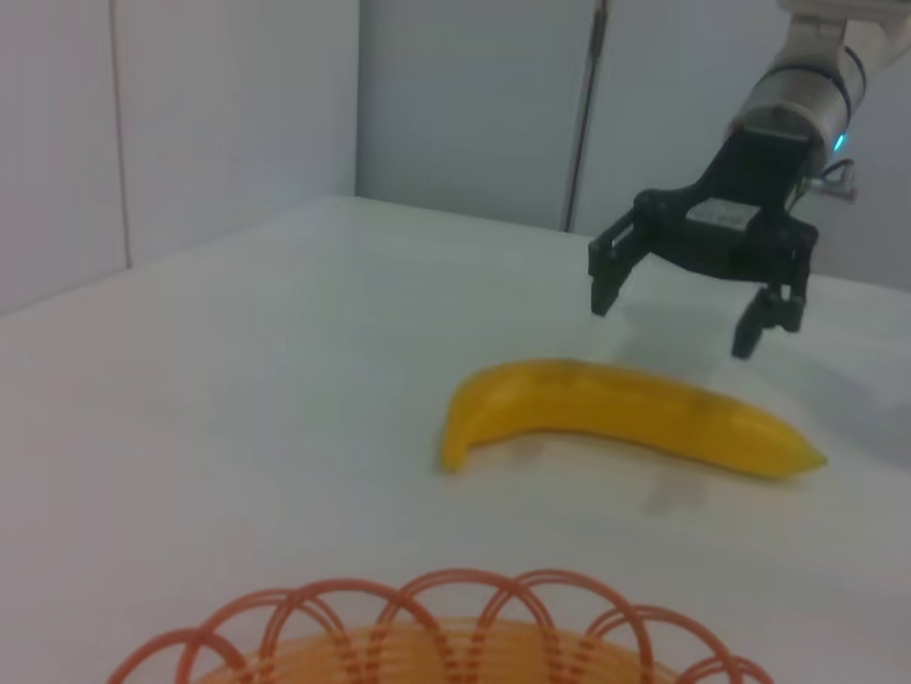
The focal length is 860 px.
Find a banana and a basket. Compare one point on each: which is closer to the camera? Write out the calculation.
Banana: pixel (510, 399), depth: about 44.8 cm
Basket: pixel (545, 651), depth: about 28.2 cm
Comparison: 28.2 < 44.8
Closer: basket
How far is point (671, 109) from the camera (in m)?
0.88
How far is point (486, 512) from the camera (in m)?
0.39
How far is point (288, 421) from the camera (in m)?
0.46
